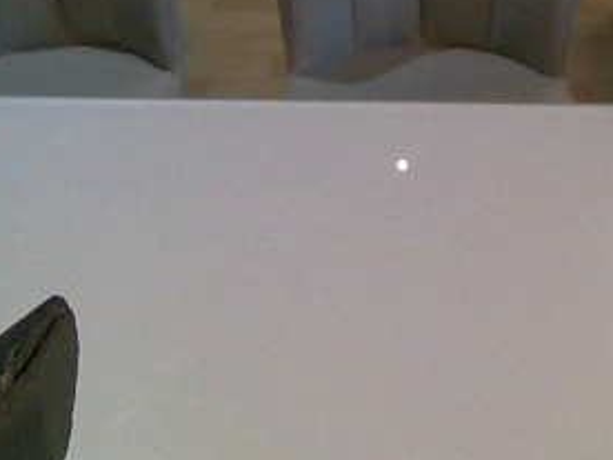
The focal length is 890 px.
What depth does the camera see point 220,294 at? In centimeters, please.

63.3 centimeters

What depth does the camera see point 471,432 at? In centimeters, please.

52.9 centimeters

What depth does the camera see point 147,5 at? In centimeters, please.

138.2 centimeters

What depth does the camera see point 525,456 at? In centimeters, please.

51.5 centimeters

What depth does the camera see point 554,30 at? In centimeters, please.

130.3 centimeters

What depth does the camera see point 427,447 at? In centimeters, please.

52.3 centimeters

